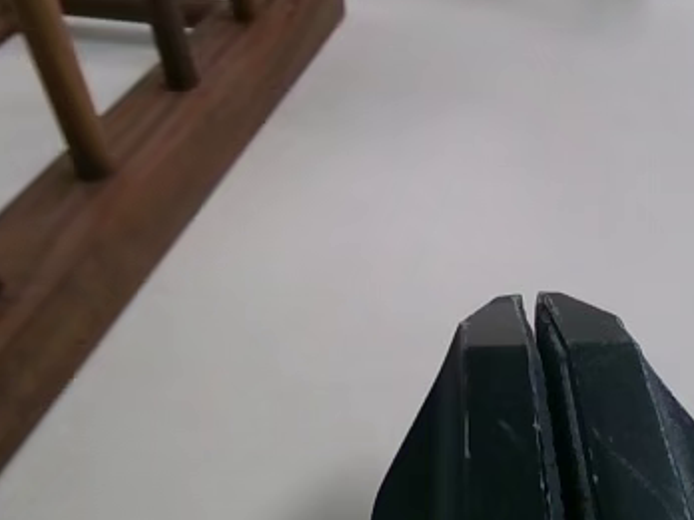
Input: Let me know the depth of pixel column 375, row 36. [centimetres]
Output: 24.5 centimetres.
Input: Less than 7 centimetres from the camera: is that where pixel column 248, row 433 is?
Output: Nope.
Input: What is the Euclidean distance between pixel column 559, row 319 and pixel column 481, row 443, in centimetres?
Output: 2.0 centimetres.
